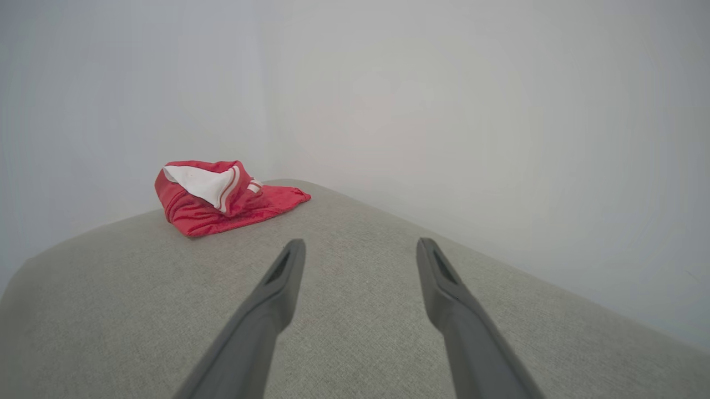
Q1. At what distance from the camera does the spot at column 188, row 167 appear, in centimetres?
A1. 37.3 cm

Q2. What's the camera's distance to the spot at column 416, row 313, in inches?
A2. 11.0 in

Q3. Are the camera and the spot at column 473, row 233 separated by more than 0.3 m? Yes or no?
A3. Yes

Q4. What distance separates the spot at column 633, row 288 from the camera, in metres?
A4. 0.401 m

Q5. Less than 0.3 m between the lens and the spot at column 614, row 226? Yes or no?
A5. No

